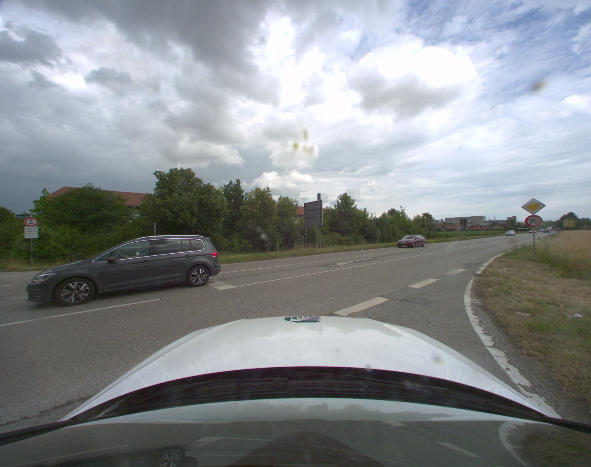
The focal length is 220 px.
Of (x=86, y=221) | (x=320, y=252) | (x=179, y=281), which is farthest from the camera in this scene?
(x=86, y=221)

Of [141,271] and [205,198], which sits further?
[205,198]

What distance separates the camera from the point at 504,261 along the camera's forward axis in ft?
33.5

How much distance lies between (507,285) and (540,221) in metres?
8.32

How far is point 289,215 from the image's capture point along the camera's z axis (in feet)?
100

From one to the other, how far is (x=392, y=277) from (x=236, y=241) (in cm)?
1783

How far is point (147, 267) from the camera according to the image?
245 inches

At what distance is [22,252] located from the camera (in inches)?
585

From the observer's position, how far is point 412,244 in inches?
956

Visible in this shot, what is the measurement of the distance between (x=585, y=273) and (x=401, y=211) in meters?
41.8

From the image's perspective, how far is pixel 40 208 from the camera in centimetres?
2255

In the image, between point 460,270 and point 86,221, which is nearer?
point 460,270

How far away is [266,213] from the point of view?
26631 millimetres

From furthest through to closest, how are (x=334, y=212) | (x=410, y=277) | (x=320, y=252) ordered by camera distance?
(x=334, y=212) → (x=320, y=252) → (x=410, y=277)

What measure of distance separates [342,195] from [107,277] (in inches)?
1296

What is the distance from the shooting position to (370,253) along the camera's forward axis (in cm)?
1843

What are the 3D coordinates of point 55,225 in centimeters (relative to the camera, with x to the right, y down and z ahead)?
(-2447, -67, 2216)

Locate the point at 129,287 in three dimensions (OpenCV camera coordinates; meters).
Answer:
(-4.60, 1.47, 5.97)

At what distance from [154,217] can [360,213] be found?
2846cm

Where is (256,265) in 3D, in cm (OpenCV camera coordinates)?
(-247, 187, 1267)

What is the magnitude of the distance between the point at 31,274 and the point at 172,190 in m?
10.4

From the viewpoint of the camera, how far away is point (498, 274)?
23.5 feet

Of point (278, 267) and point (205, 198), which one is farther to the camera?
point (205, 198)
